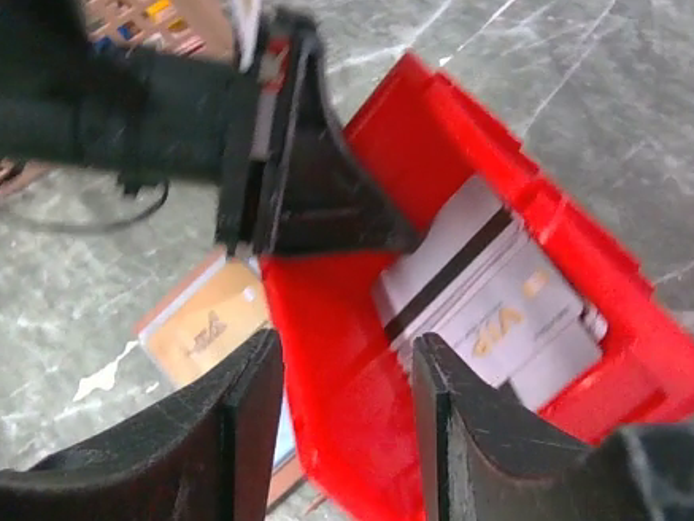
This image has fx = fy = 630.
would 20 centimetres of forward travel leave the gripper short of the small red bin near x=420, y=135 no
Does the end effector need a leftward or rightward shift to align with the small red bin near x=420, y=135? right
